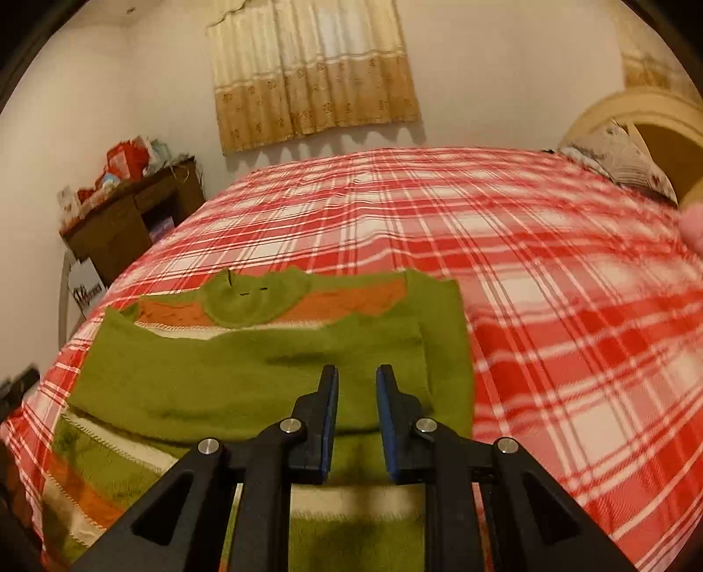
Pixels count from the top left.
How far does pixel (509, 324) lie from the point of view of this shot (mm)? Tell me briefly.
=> Looks like 210 millimetres.
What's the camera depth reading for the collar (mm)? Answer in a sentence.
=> It's about 274 millimetres away.
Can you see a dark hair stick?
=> no
